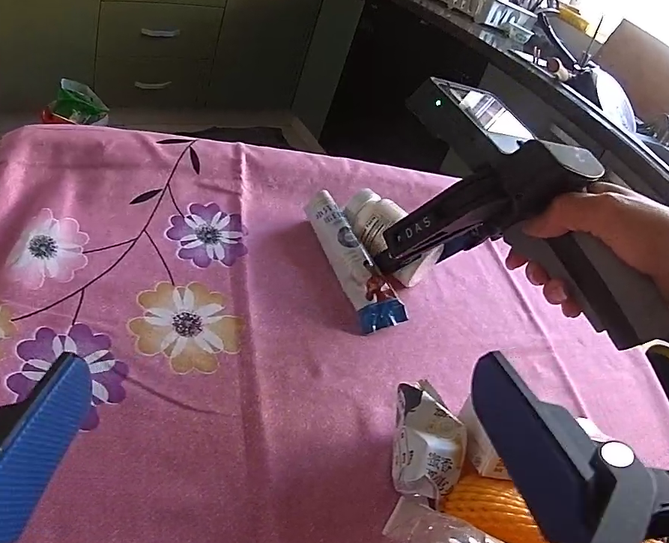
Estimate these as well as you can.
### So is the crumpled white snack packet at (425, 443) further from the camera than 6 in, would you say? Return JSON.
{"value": true}

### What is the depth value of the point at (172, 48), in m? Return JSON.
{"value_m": 1.495}

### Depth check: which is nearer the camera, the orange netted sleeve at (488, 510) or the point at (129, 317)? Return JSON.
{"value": "orange netted sleeve at (488, 510)"}

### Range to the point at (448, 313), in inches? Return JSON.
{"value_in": 14.8}

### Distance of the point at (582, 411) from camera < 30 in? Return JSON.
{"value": true}

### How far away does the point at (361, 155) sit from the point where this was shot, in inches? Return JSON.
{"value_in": 62.8}

